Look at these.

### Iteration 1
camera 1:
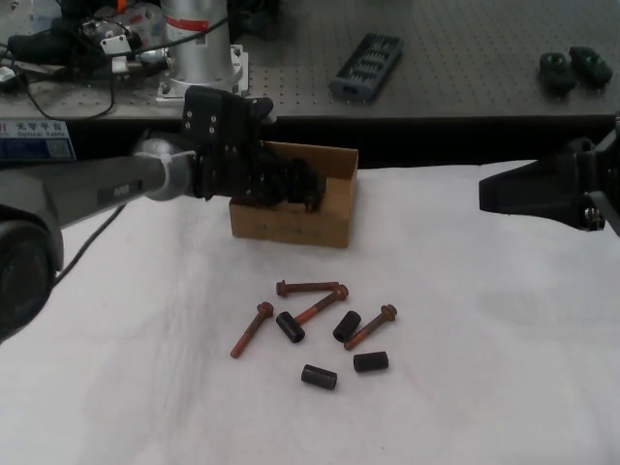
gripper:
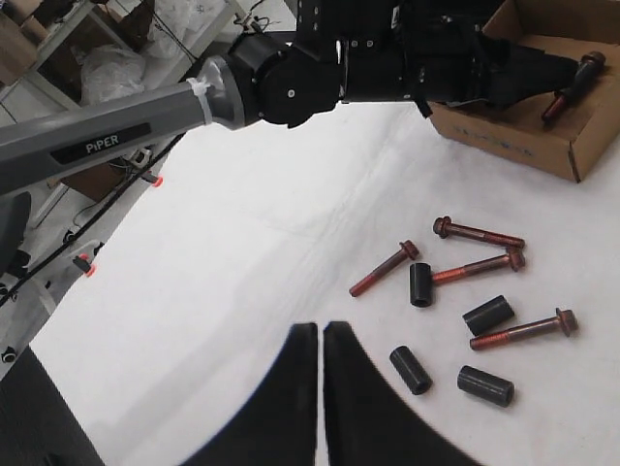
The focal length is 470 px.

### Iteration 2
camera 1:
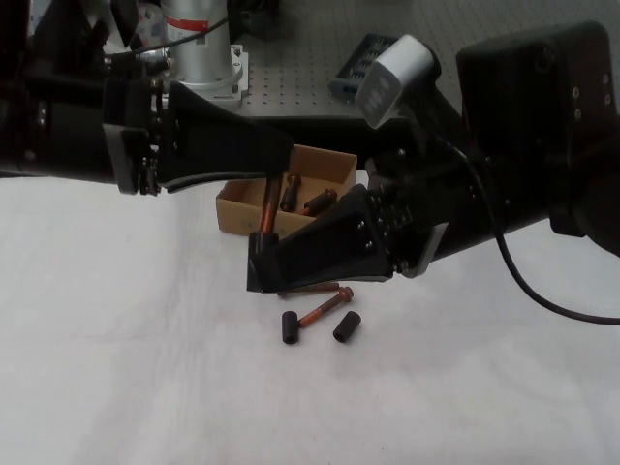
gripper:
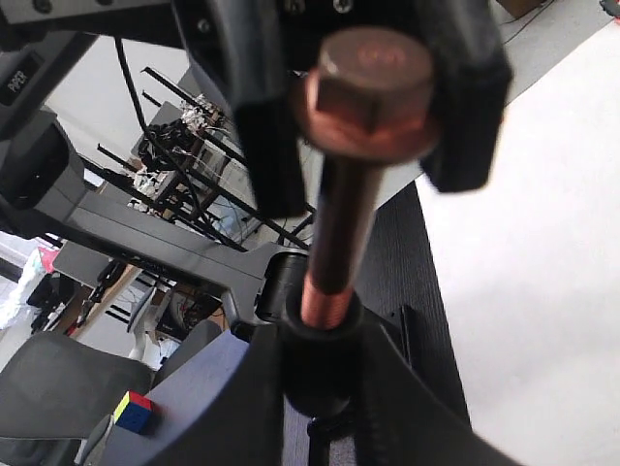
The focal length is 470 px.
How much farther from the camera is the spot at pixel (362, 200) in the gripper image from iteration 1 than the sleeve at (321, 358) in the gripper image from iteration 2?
39.3 cm
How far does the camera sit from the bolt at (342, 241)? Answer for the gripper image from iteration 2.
about 7.7 cm
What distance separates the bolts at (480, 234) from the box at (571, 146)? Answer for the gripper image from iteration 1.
about 9.3 cm
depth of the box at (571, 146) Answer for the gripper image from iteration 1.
about 34.4 cm
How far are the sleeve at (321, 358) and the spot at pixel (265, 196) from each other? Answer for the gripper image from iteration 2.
about 4.4 cm
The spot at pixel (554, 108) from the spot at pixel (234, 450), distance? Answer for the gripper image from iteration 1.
about 42.2 cm
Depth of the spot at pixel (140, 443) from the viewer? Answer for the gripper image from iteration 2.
about 99.6 cm
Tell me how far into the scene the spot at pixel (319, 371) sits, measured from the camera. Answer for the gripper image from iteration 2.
about 10.1 cm
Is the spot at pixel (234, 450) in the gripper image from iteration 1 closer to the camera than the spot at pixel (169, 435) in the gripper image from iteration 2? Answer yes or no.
yes
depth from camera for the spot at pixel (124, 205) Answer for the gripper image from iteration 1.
about 238.7 cm
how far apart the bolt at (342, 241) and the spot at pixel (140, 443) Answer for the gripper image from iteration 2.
about 109.2 cm
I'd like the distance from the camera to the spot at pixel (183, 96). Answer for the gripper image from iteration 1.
about 34.6 cm
